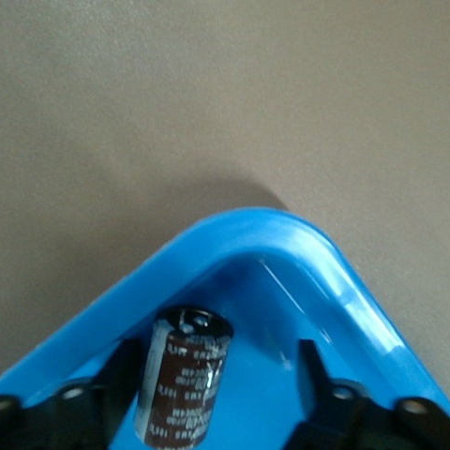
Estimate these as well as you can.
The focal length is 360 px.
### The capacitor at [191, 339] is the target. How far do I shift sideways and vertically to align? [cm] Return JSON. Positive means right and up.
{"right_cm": -0.7, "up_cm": 2.8}

